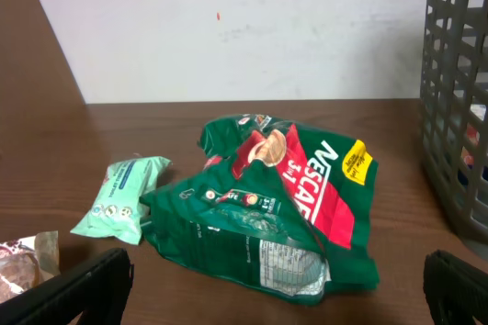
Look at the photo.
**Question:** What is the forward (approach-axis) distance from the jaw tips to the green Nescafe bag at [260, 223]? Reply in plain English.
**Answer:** Roughly 0.117 meters ahead of the tips.

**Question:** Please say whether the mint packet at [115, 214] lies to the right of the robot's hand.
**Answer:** no

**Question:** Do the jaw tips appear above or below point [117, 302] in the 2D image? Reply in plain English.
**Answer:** The jaw tips appear above point [117, 302] in the 2D image.

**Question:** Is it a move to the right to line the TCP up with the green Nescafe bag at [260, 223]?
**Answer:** no

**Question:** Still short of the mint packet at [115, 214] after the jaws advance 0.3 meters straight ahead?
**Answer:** no

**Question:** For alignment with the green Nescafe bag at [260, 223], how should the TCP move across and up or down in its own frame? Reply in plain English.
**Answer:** The gripper should go 0.013 meters to the left and 0.075 meters down.

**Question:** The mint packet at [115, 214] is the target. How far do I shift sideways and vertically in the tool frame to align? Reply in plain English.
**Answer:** In the end effector's frame, pointing the fingers straight at the mint packet at [115, 214] calls for a shift of 0.179 meters to the left and 0.125 meters down.

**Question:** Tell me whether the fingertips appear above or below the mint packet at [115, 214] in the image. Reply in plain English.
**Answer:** In the image, the fingertips are below the mint packet at [115, 214].

